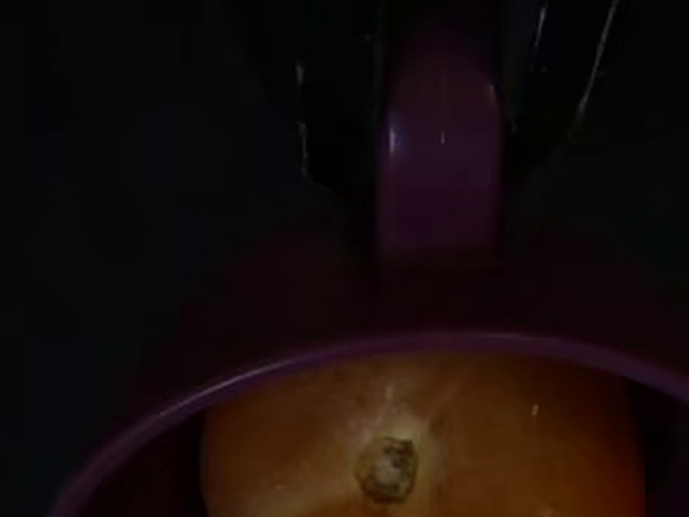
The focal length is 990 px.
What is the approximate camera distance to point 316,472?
0.115 meters

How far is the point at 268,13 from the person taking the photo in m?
0.073

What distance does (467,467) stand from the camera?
0.113 metres

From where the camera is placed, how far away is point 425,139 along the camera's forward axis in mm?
80

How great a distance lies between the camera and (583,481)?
0.384ft

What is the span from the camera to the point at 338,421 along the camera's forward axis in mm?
112

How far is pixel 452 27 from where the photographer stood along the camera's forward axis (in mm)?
80

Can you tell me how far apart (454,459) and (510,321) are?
3.7 cm

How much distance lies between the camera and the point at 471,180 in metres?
0.082

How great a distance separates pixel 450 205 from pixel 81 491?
0.192 feet

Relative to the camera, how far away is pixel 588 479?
117 mm

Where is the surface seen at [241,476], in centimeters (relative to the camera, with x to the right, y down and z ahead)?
(-1.3, 2.7, 12.0)

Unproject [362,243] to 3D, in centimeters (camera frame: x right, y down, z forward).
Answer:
(0.2, -0.1, 9.8)

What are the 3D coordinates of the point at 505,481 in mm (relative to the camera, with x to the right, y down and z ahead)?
(18, 26, 113)
